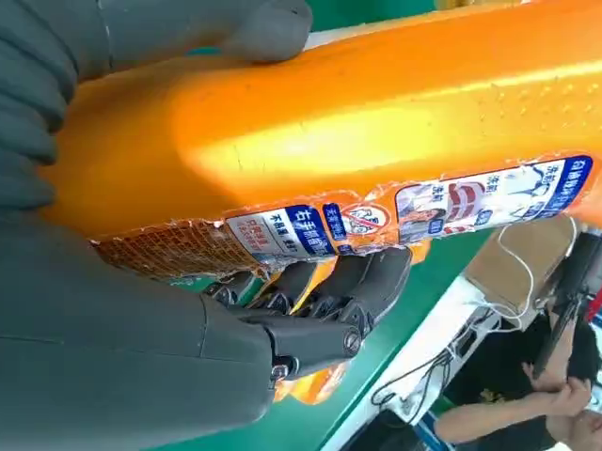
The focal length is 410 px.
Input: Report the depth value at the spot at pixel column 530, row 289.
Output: 27.3 inches
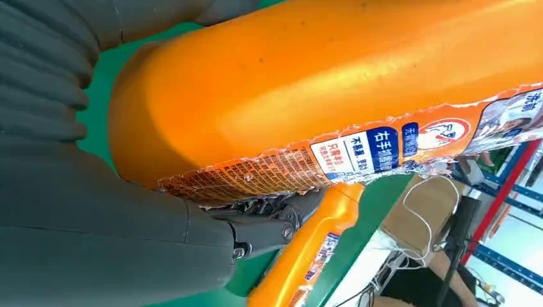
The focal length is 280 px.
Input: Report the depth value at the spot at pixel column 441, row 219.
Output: 27.2 inches
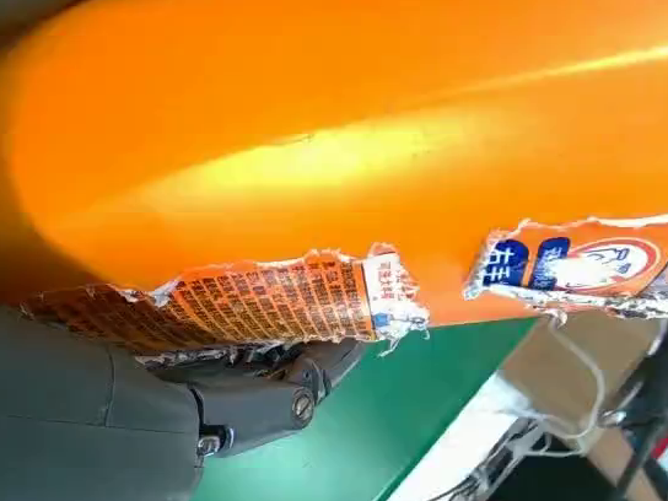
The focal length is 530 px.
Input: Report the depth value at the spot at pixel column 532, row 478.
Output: 43.5 inches
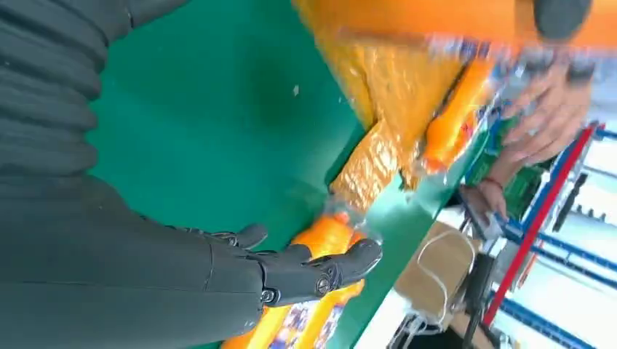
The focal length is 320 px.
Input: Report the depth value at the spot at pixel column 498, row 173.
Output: 36.8 inches
